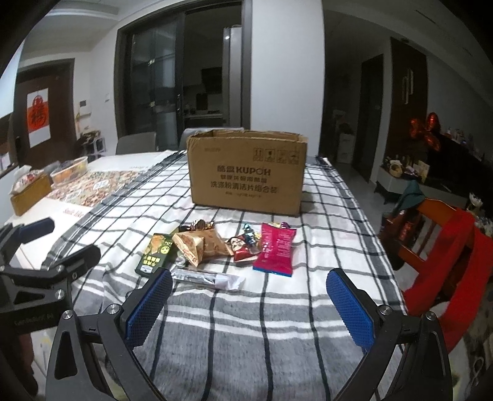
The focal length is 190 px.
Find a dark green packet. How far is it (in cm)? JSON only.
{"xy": [157, 254], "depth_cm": 25.7}
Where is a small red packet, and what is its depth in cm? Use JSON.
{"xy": [242, 247], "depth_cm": 28.0}
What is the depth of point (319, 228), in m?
0.35
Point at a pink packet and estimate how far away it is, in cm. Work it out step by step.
Pixel: (276, 248)
Opposite edges: (271, 273), (280, 226)
Span in pixels = sqrt((280 - 271)**2 + (273 - 226)**2) = 48 px
True span ~ 7.3 cm
Depth = focal length * true span / span in pixels = 190 * 7.3 / 48 = 28.9 cm
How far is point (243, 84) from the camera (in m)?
1.30
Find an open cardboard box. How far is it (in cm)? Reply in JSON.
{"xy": [248, 171], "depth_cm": 34.8}
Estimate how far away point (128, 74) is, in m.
1.38
